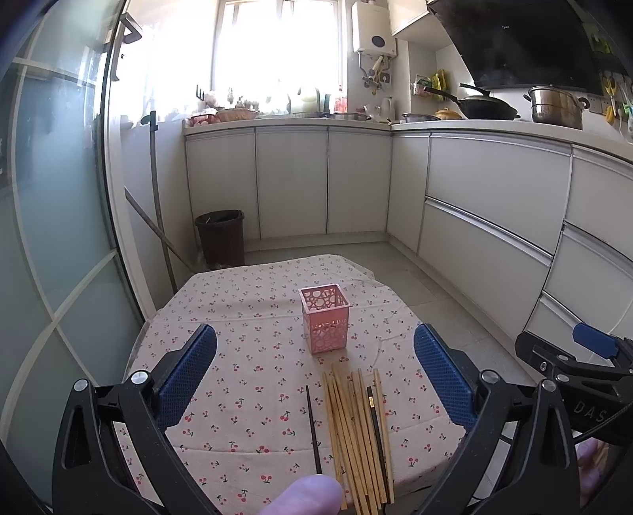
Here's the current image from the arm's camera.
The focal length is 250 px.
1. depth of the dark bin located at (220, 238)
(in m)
1.10 metres
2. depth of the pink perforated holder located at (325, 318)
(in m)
0.39 metres
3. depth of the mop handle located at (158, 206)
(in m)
0.68 metres
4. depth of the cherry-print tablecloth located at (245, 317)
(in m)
0.52 metres
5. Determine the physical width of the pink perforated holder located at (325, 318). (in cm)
8 centimetres
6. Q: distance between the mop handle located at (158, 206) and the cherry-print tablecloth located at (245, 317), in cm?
50 centimetres
